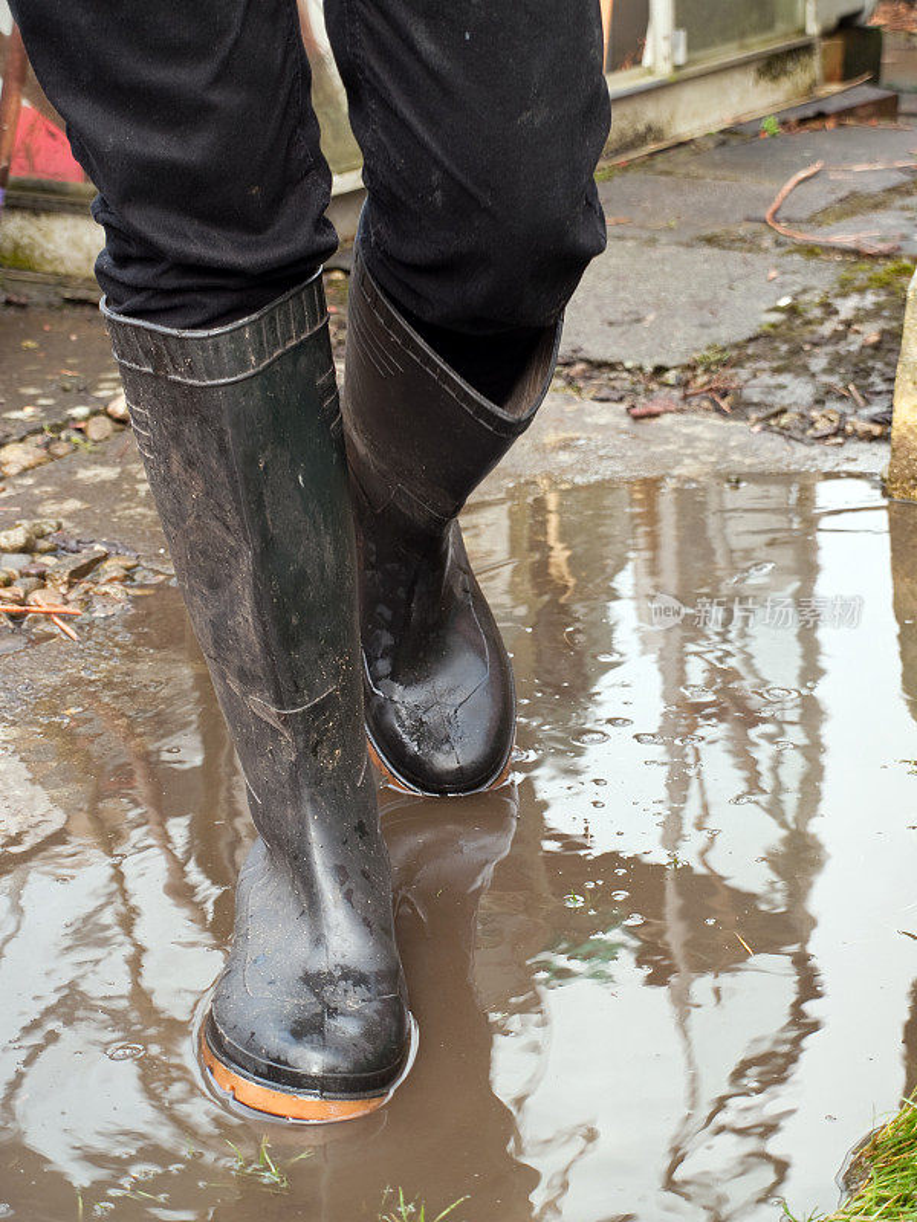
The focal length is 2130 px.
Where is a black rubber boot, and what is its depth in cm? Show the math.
Position in the image: (280, 698)
Edges: (231, 326), (335, 1114)
Size in pixels = √((335 − 231)² + (1114 − 326)²) = 795 px
Physical size ≈ 39.2 cm
Depth = focal length × physical size / size in pixels = 2130 × 39.2 / 795 = 105.0 cm
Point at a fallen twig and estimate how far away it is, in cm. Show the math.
Position in the image: (815, 237)
Edges: (777, 194), (890, 254)
Size in pixels = √((890 − 777)² + (254 − 194)²) = 128 px
Physical size ≈ 13.5 cm
Depth = focal length × physical size / size in pixels = 2130 × 13.5 / 128 = 224.6 cm
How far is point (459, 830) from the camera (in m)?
1.229
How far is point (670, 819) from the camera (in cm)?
121.9
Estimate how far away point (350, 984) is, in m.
1.055
